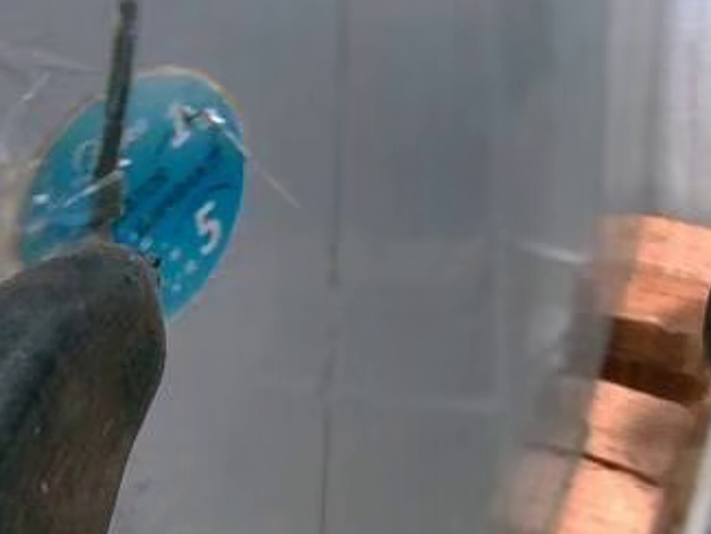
the spot at column 615, row 511 vs the spot at column 64, row 320 nearer camera:
the spot at column 64, row 320
the spot at column 639, row 456 range from camera:
796 millimeters
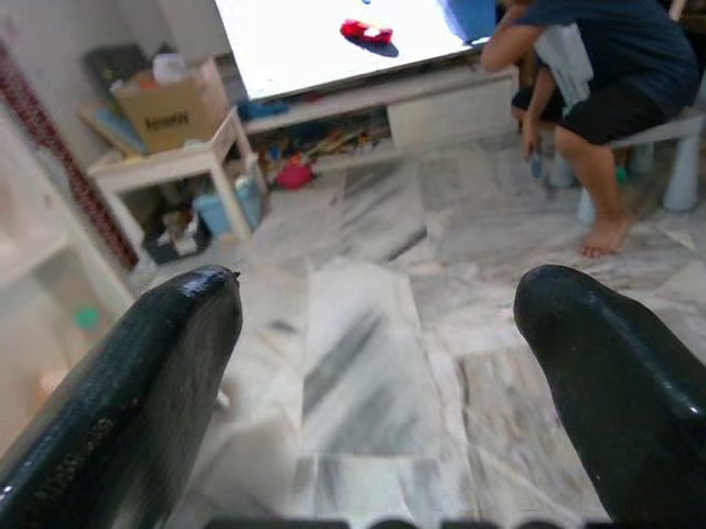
the spot at column 152, row 378 vs the spot at column 455, row 378 nearer camera:
the spot at column 152, row 378
the spot at column 212, row 496 range from camera:
918 millimeters
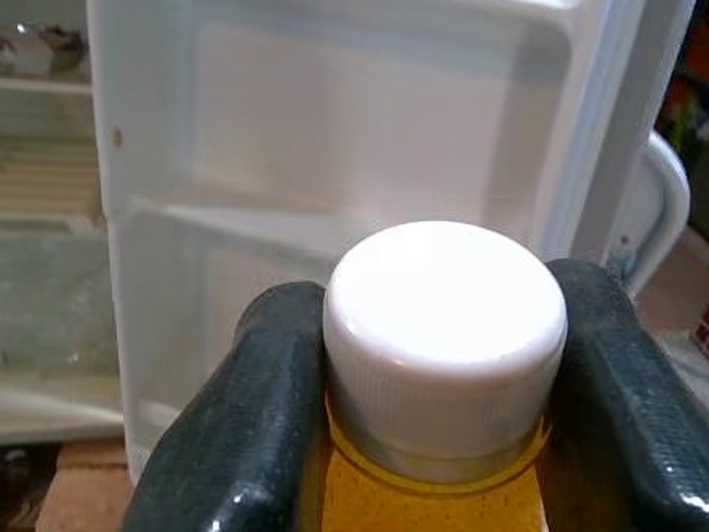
the spot at column 72, row 388 vs the spot at column 434, row 146 nearer camera:
the spot at column 434, row 146
the spot at column 439, row 459 range from camera:
72 millimeters
